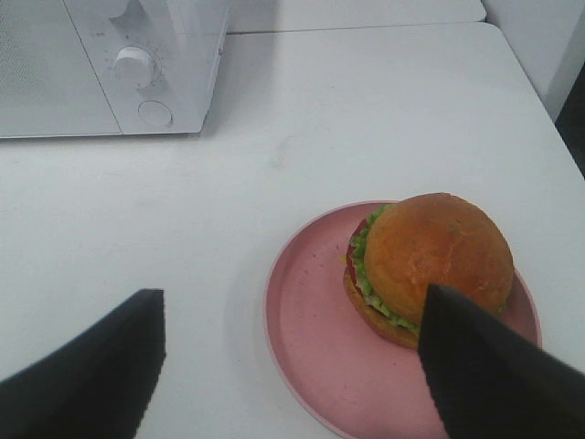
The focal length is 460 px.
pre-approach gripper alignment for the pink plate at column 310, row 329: Right 1.9 centimetres, down 16.2 centimetres.
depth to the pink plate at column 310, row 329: 37.8 centimetres.
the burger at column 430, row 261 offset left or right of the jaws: Right 9.4 centimetres.
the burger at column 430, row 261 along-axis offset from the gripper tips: 16.5 centimetres.
